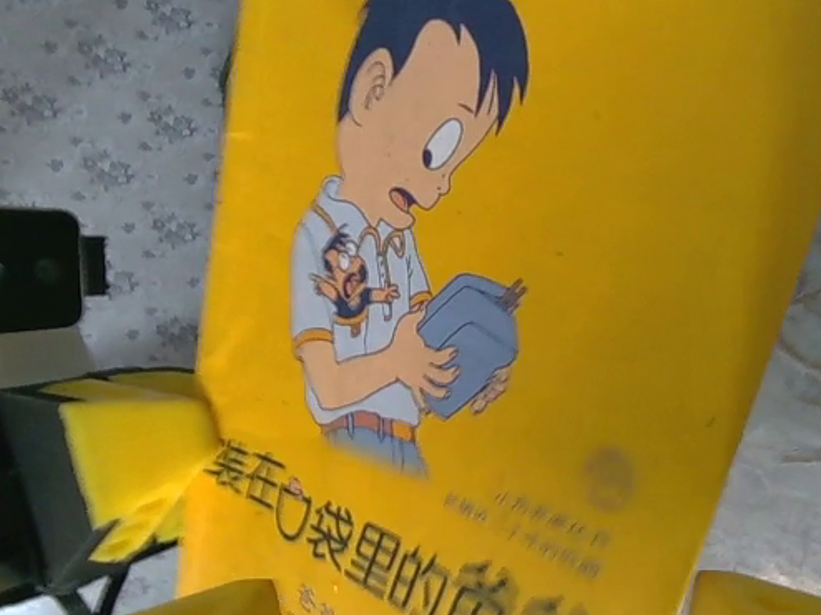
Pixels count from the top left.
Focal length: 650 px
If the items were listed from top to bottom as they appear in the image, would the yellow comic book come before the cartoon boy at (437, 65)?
No.
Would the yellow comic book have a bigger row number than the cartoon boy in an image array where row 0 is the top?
Yes.
